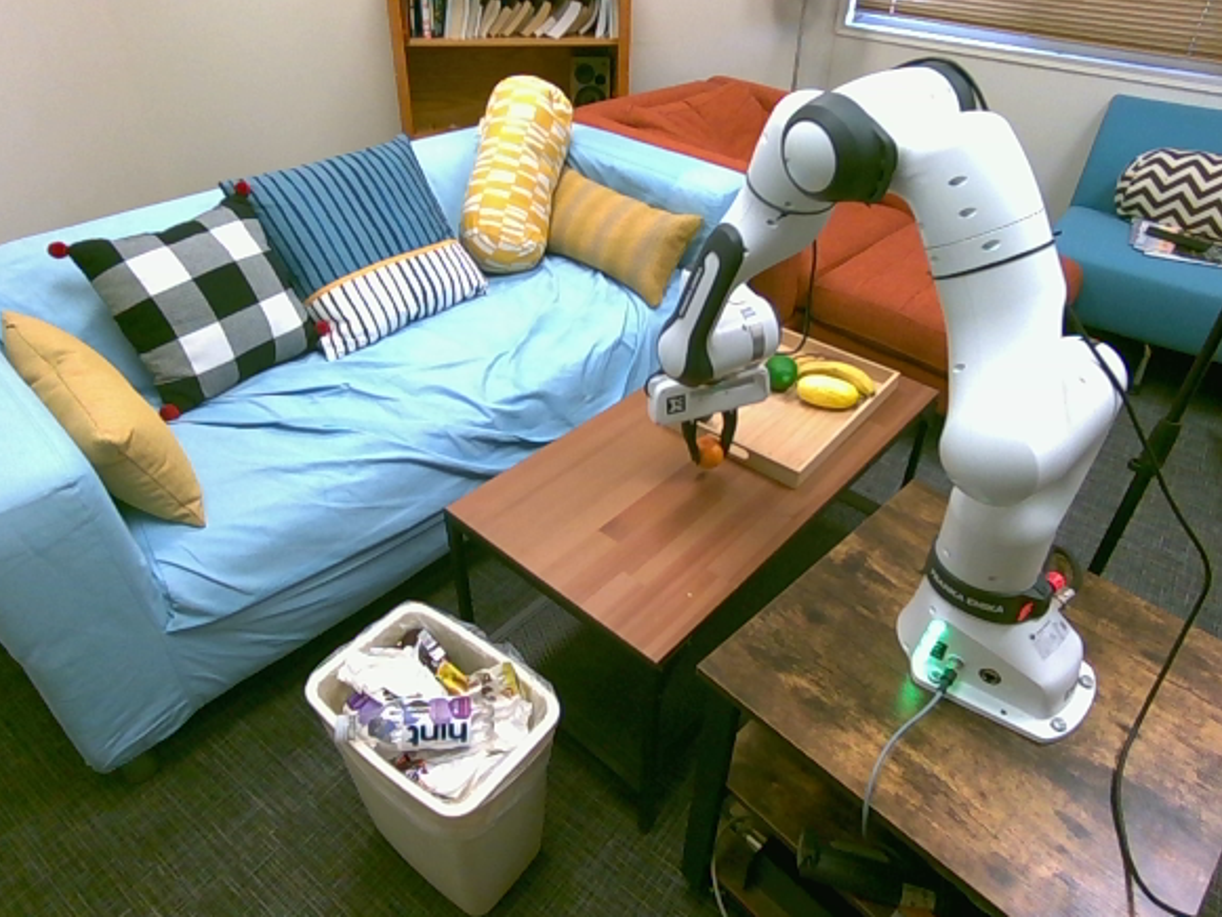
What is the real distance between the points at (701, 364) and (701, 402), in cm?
21.3
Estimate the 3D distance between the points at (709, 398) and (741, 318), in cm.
20.7
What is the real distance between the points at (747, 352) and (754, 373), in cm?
17.8
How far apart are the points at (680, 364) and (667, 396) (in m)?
0.17
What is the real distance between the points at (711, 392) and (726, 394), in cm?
2.6
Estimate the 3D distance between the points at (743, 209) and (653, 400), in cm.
38.3
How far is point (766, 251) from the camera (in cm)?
99.1
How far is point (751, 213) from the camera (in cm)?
98.5
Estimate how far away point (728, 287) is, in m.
1.02
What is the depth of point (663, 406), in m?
1.29
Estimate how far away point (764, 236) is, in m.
0.98
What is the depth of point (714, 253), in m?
1.02
